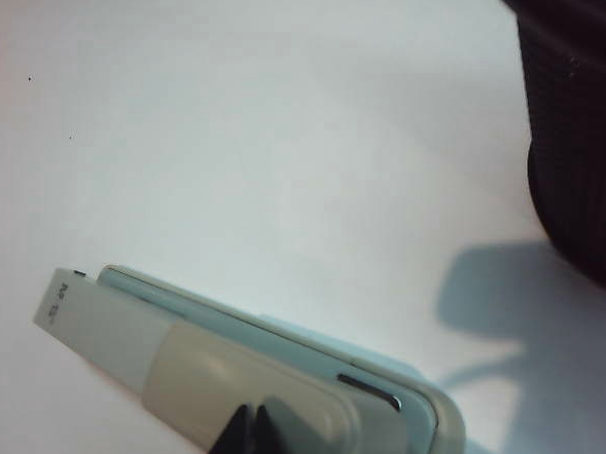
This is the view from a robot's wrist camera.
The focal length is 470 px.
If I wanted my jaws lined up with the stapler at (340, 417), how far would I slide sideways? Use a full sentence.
The lateral offset of the stapler at (340, 417) from the gripper fingertips is 0.7 inches to the right.
